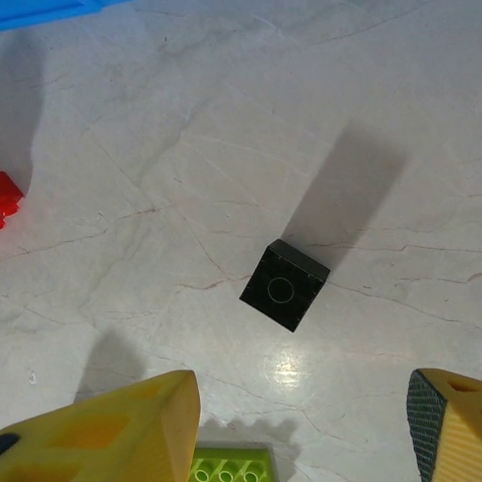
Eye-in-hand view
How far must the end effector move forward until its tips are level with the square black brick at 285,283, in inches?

4 in

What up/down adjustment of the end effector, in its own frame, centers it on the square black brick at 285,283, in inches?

down: 1 in

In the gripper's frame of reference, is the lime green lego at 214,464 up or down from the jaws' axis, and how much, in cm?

down: 16 cm

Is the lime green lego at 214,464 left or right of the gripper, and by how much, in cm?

left: 5 cm

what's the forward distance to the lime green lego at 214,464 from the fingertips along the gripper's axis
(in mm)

87 mm

